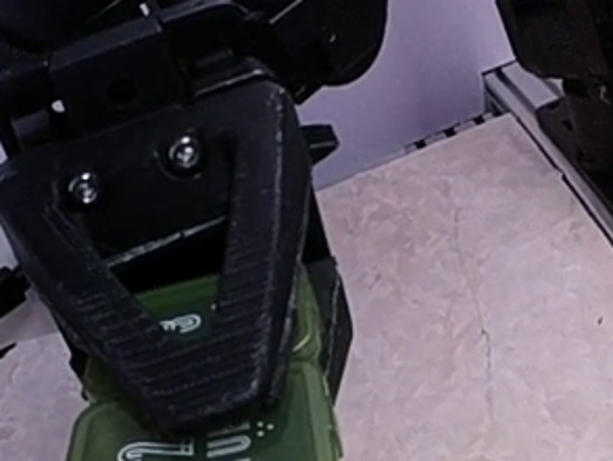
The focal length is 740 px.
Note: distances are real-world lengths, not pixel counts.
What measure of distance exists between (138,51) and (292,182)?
0.048 meters

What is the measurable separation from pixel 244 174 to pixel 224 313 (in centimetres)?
3.3

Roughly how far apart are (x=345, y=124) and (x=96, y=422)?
2.065 feet

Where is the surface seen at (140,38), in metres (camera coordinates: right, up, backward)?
(-0.034, 0.041, -0.151)

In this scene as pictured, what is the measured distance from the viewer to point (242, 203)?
0.128m

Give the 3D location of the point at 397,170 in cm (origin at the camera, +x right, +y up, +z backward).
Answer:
(7.7, 5.1, -62.1)

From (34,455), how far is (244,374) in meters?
0.465

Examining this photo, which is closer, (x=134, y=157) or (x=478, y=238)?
(x=134, y=157)

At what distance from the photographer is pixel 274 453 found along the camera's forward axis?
0.307ft

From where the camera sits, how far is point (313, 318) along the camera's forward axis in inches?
4.77

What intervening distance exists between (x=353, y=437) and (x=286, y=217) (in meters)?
0.305

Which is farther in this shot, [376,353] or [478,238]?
[478,238]

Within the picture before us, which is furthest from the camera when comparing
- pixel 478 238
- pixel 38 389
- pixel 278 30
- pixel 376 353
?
pixel 38 389

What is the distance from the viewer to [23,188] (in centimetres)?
14.4

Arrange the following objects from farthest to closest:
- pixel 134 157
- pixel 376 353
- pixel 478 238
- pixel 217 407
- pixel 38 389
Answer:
pixel 38 389 → pixel 478 238 → pixel 376 353 → pixel 134 157 → pixel 217 407

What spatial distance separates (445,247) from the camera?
0.513 meters

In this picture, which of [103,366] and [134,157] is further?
[134,157]

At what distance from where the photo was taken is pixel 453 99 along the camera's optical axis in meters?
0.714

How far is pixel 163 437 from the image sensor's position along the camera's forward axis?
0.100 m

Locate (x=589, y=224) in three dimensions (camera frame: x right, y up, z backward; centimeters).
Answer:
(18.9, 0.5, -46.8)

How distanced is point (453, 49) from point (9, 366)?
0.510 m

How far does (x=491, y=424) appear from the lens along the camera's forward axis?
374 mm

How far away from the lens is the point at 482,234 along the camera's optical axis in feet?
1.660
